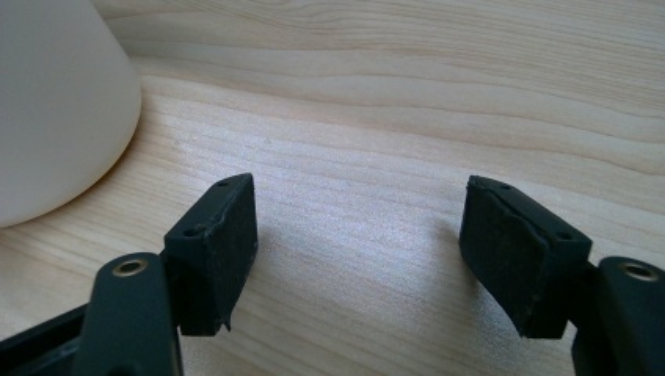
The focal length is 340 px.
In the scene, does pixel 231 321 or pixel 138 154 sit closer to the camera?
pixel 231 321

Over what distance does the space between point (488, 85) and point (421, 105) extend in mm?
31

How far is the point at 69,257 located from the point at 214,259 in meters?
0.07

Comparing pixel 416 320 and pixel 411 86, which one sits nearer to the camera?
pixel 416 320

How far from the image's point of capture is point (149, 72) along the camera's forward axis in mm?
141

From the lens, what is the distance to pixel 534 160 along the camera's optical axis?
12.2 cm

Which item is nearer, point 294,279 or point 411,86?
point 294,279

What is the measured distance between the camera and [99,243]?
10.5 centimetres

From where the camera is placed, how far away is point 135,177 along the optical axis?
4.60 inches

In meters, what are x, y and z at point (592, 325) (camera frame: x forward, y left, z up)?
(0.060, -0.046, -0.025)

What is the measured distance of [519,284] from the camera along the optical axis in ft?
0.23

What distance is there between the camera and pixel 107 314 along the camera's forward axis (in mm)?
51

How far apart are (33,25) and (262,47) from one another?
8.2 centimetres

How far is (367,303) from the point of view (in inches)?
3.85

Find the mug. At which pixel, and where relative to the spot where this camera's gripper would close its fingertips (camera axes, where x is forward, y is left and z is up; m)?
[55, 101], offset (-0.022, 0.082, 0.030)

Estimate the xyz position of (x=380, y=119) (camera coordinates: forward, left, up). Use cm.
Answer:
(13.0, -1.8, 2.6)

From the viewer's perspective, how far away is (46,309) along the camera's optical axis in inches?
3.78

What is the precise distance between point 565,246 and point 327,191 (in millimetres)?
70
